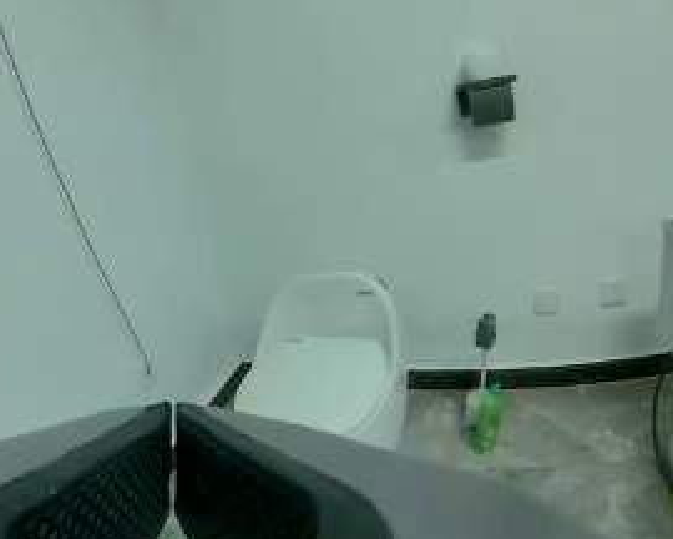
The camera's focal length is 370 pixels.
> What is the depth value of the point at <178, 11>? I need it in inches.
47.3 inches
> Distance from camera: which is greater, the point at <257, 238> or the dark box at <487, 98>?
the point at <257, 238>
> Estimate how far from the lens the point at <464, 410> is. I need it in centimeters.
145.2 centimeters
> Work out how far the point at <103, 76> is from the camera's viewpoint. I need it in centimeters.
94.2 centimeters
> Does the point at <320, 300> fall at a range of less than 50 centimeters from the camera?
no
